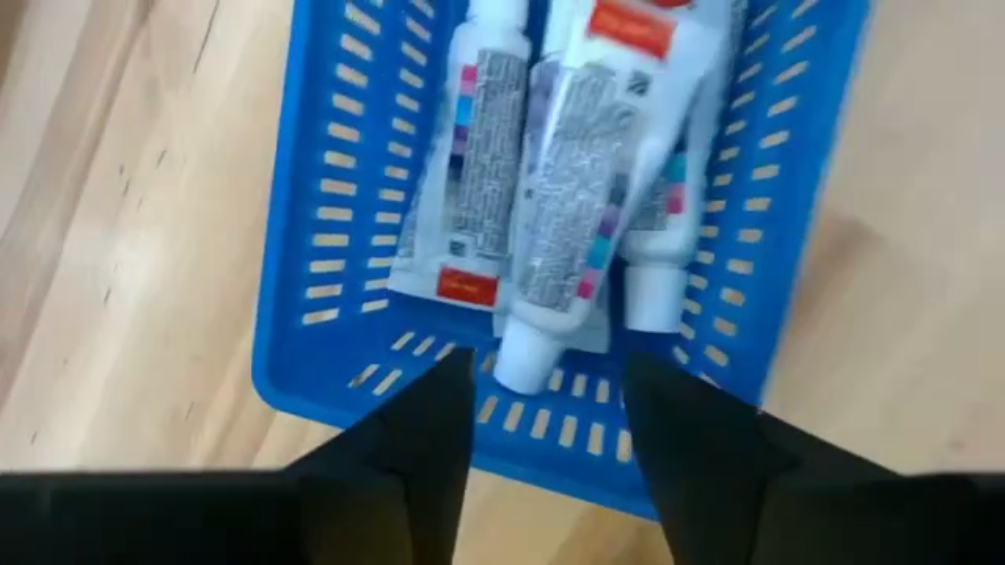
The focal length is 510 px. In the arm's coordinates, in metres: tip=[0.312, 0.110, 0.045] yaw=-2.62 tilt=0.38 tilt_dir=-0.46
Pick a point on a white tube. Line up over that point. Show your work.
White tube: pixel (639, 55)
Where the gripper would land: (565, 357)
Error right in the image ≈ 0.018 m
Error up in the image ≈ 0.073 m
Image right, in the arm's axes = (cos(yaw), sin(yaw)) = (cos(-2.62), sin(-2.62)) = (-0.867, -0.498)
Image up, in the arm's axes = (-sin(yaw), cos(yaw)) = (0.498, -0.867)
Move = error right · image right + error up · image up = 0.018 · (-0.867, -0.498) + 0.073 · (0.498, -0.867) = (0.021, -0.072) m
Goal = tip + move = (0.312, 0.110) + (0.021, -0.072) = (0.333, 0.038) m
Distance to move = √(0.021² + (-0.072)²) = 0.075 m
Lined up to begin with (within 0.02 m)? 0.075 ≥ 0.02, so no
